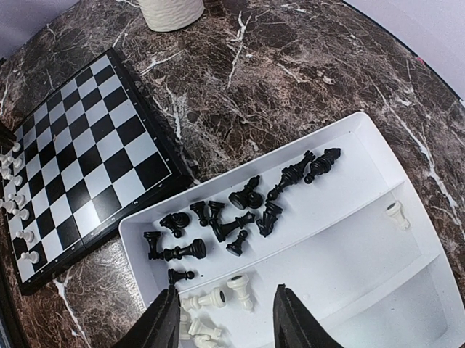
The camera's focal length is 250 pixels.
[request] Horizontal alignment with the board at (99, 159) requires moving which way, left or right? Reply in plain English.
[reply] The lateral correction needed for the board at (99, 159) is to the left.
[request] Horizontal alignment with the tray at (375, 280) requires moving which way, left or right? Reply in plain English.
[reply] The lateral correction needed for the tray at (375, 280) is to the right.
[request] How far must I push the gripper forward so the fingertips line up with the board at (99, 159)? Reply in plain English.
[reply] Moving straight along its axis, the tool tip reaches the level of the board at (99, 159) after 18.6 centimeters.
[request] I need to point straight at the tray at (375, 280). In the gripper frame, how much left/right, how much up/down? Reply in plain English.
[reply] In the gripper's frame, pointing the fingers straight at the tray at (375, 280) calls for a shift of 14.3 centimeters to the right and 8.9 centimeters down.
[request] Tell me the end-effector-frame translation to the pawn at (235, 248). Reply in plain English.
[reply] The hand-frame displacement from the fingertips to the pawn at (235, 248) is 0.7 centimeters to the right, 6.5 centimeters down and 10.4 centimeters forward.
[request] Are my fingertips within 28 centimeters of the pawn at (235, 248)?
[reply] yes
